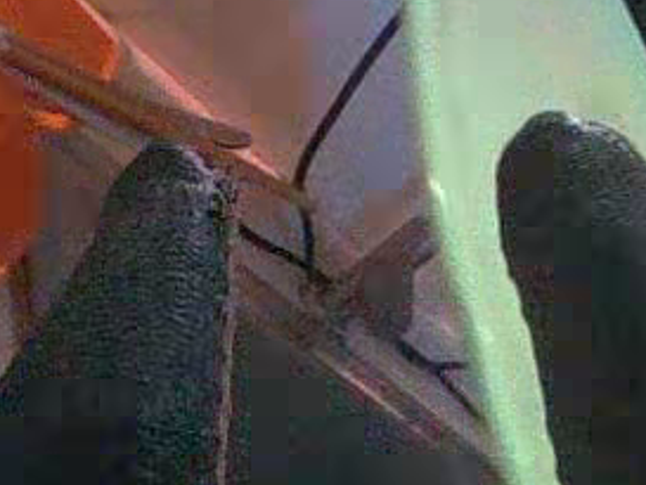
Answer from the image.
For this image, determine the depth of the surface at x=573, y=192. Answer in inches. 3.4 inches
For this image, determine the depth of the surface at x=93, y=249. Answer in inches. 3.3 inches
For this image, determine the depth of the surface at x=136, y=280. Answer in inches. 3.0 inches
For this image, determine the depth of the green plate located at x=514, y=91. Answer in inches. 7.5 inches
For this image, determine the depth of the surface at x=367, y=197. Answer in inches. 24.4 inches
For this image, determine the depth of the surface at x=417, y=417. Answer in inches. 25.4 inches
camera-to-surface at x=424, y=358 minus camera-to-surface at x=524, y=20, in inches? 21.1 inches
